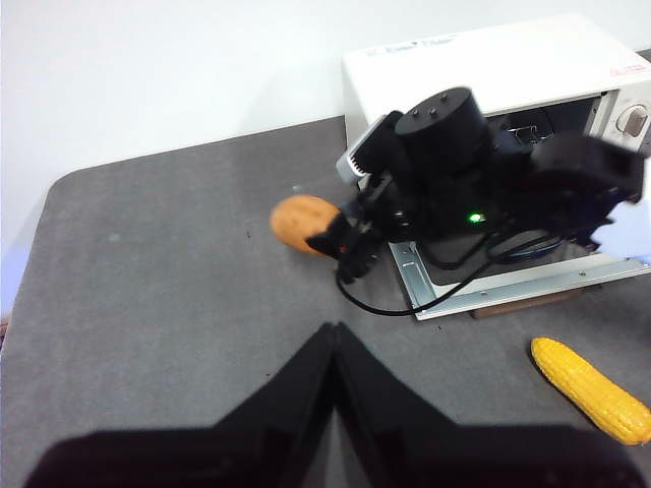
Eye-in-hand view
lateral offset of the corn at pixel (617,412) from the gripper fingers?

10.7 in to the right.

Report the corn at pixel (617,412)'s offset above or below the gripper's aim line in the gripper's own frame.

9.2 in down.

4 in forward along the gripper axis — would that still leave it short of the corn at pixel (617,412)?

Yes.

